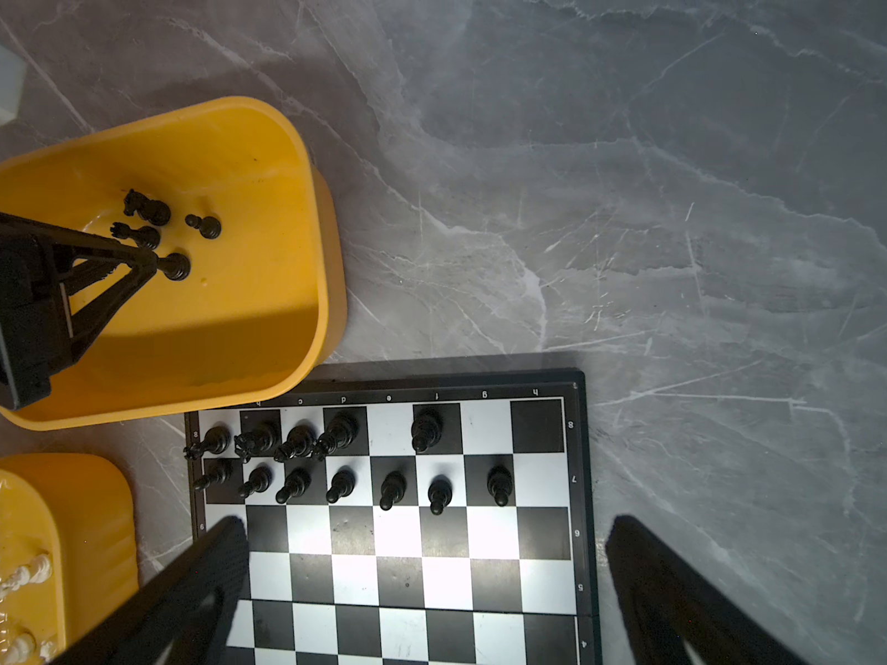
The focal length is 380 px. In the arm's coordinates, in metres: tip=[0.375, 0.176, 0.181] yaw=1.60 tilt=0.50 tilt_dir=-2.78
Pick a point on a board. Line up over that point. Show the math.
Board: at (370, 585)
Spot straight below the gripper: (463, 405)
Offset right in the picture ~ -0.063 m
Offset up in the picture ~ -0.117 m
Picture right, in the arm's axes = (cos(yaw), sin(yaw)) = (cos(1.60), sin(1.60)) = (-0.029, 1.000)
Picture up, in the arm's axes = (-sin(yaw), cos(yaw)) = (-1.000, -0.029)
Move = offset right * picture right + offset up * picture up = -0.063 * (-0.029, 1.000) + (-0.117) * (-1.000, -0.029) = (0.119, -0.060) m
Target = tip + move = (0.375, 0.176) + (0.119, -0.060) = (0.494, 0.116) m
Distance to move = sqrt(0.119**2 + (-0.060)**2) = 0.133 m
Already lined up (within 0.02 m)? 0.133 >= 0.02, so no
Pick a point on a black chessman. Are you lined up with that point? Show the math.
Black chessman: at (214, 441)
Spot straight below the gripper: (463, 405)
Offset right in the picture ~ -0.171 m
Offset up in the picture ~ -0.027 m
Picture right, in the arm's axes = (cos(yaw), sin(yaw)) = (cos(1.60), sin(1.60)) = (-0.029, 1.000)
Picture up, in the arm's axes = (-sin(yaw), cos(yaw)) = (-1.000, -0.029)
Move = offset right * picture right + offset up * picture up = -0.171 * (-0.029, 1.000) + (-0.027) * (-1.000, -0.029) = (0.032, -0.170) m
Target = tip + move = (0.375, 0.176) + (0.032, -0.170) = (0.407, 0.006) m
Distance to move = sqrt(0.032**2 + (-0.170)**2) = 0.173 m
Lined up (within 0.02 m)? 0.173 >= 0.02, so no
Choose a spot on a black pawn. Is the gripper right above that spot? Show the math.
Black pawn: at (296, 483)
Spot straight below the gripper: (463, 405)
Offset right in the picture ~ -0.112 m
Offset up in the picture ~ -0.051 m
Picture right, in the arm's axes = (cos(yaw), sin(yaw)) = (cos(1.60), sin(1.60)) = (-0.029, 1.000)
Picture up, in the arm's axes = (-sin(yaw), cos(yaw)) = (-1.000, -0.029)
Move = offset right * picture right + offset up * picture up = -0.112 * (-0.029, 1.000) + (-0.051) * (-1.000, -0.029) = (0.054, -0.111) m
Target = tip + move = (0.375, 0.176) + (0.054, -0.111) = (0.429, 0.065) m
Distance to move = sqrt(0.054**2 + (-0.111)**2) = 0.123 m
Lined up (within 0.02 m)? 0.123 >= 0.02, so no
